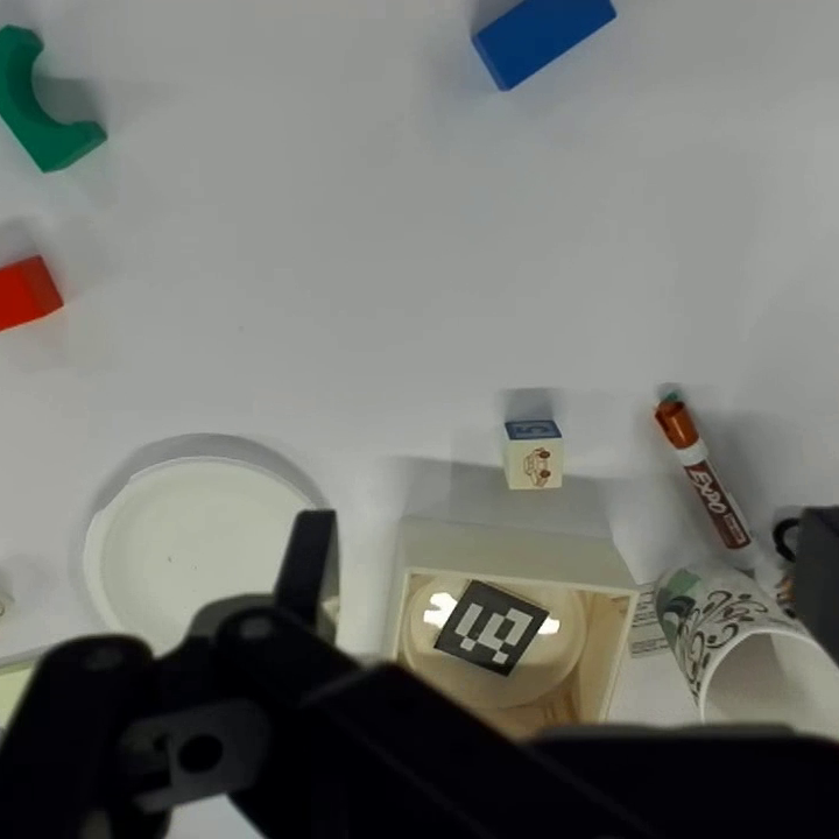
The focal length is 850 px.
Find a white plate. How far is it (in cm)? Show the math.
Location: (189, 534)
Endpoints: (92, 597), (287, 482)
Apparent span = sqrt((287 - 92)^2 + (597 - 482)^2) = 226 px
Real span: about 14.2 cm
Depth = focal length * real span / apparent span = 850 * 14.2 / 226 = 53.4 cm
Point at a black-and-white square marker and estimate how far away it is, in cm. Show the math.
Location: (494, 621)
Endpoints: (452, 611), (528, 645)
Apparent span = sqrt((528 - 452)^2 + (645 - 611)^2) = 83 px
Real span: about 5.5 cm
Depth = focal length * real span / apparent span = 850 * 5.5 / 83 = 56.3 cm
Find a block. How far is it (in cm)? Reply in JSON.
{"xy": [526, 42], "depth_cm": 40.9}
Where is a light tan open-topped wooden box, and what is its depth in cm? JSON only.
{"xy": [547, 648], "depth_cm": 55.0}
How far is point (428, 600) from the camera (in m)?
0.53
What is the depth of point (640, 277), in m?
0.47
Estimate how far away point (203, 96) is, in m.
0.44
